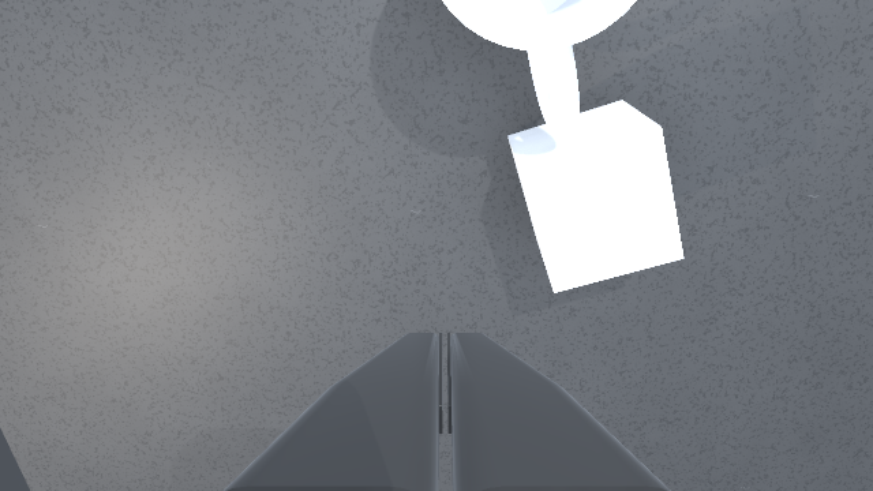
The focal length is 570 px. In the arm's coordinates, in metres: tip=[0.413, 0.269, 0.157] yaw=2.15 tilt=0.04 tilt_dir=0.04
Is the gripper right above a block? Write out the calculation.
Block: pixel (599, 195)
Going straight down, the gripper lands at: (450, 144)
Error right in the image ≈ 0.059 m
Error up in the image ≈ -0.006 m
Image right, in the arm's axes = (cos(yaw), sin(yaw)) = (cos(2.15), sin(2.15)) = (-0.547, 0.837)
Image up, in the arm's axes = (-sin(yaw), cos(yaw)) = (-0.837, -0.547)
Move = error right × image right + error up × image up = 0.059 × (-0.547, 0.837) + (-0.006) × (-0.837, -0.547) = (-0.027, 0.053) m
New position = tip + move = (0.413, 0.269) + (-0.027, 0.053) = (0.386, 0.322) m
Length of the move = √((-0.027)² + 0.053²) = 0.059 m
Lined up (within 0.02 m)? 0.059 ≥ 0.02, so no
